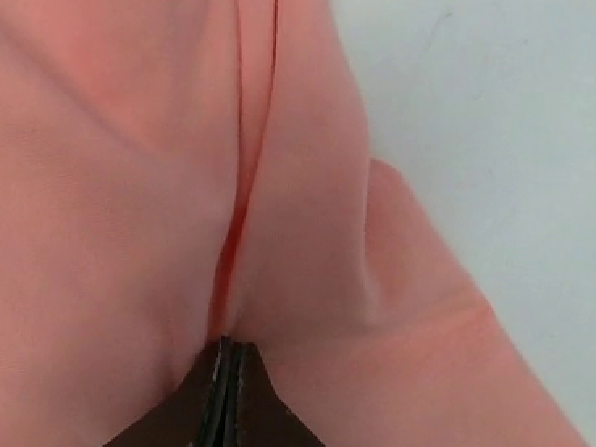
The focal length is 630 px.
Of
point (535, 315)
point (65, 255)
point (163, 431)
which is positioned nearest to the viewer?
point (163, 431)

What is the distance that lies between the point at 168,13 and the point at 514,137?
0.10 m

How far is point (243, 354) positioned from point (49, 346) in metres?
0.04

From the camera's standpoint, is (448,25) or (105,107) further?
(448,25)

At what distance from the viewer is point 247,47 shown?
0.15m

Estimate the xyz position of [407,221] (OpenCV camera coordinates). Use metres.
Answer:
(0.027, 0.000, 0.157)

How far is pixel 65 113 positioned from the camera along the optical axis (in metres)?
0.14

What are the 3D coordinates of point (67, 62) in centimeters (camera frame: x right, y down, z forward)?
(-5.3, -3.7, 14.5)

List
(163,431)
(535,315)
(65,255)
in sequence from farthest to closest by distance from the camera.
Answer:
(535,315)
(65,255)
(163,431)

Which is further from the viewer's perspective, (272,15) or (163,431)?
(272,15)

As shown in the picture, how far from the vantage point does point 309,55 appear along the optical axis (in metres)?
0.15

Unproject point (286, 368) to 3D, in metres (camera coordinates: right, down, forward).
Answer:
(-0.003, 0.034, 0.147)

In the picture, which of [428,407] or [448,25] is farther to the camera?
[448,25]

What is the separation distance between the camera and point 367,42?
16.6cm

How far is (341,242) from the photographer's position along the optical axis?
147 millimetres

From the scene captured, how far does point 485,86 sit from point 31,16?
11.5 cm

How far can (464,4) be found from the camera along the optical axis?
176 mm

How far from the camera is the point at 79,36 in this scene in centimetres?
14.5

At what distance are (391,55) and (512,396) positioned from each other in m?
0.09

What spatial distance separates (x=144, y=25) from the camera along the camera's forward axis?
147 mm

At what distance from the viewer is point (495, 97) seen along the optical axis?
0.17 m

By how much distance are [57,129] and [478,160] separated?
0.11m
